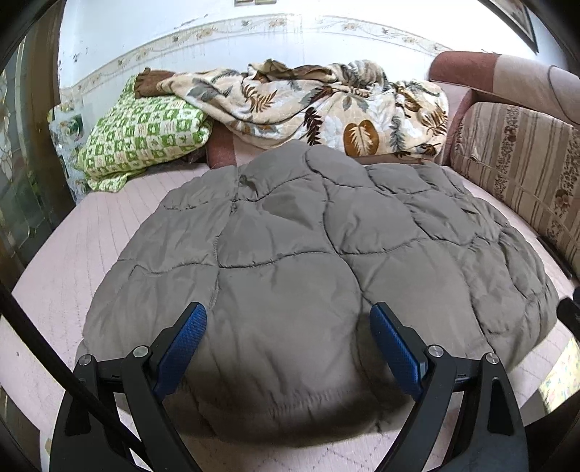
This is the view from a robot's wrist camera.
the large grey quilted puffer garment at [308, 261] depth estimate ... 0.15 meters
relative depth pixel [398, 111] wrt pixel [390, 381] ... 0.49 meters
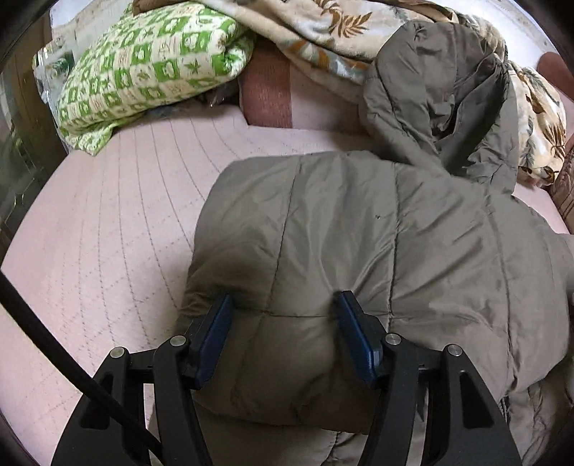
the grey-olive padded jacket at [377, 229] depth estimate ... 0.12 meters
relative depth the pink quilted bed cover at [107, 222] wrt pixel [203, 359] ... 0.13 meters
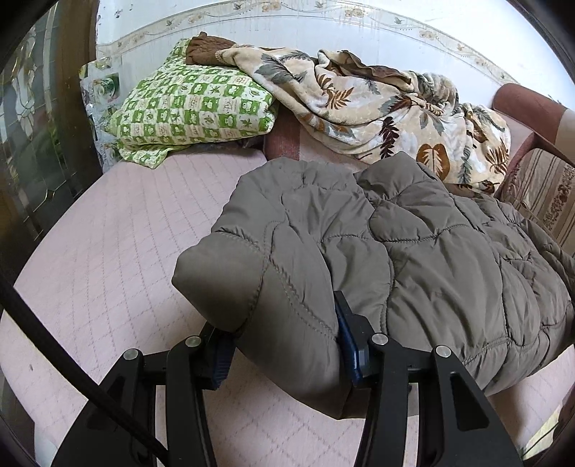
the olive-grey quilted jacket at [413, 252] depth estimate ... 0.14 meters
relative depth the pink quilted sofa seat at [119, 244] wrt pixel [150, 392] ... 0.25 meters
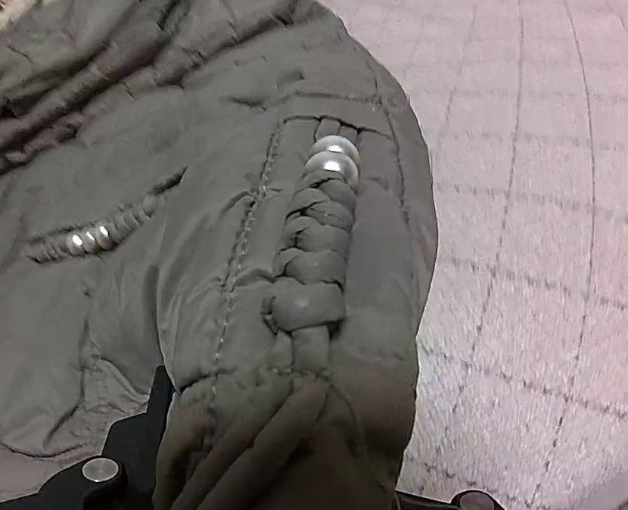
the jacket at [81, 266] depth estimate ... 0.18 meters
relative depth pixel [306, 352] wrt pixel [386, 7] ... -0.26 meters
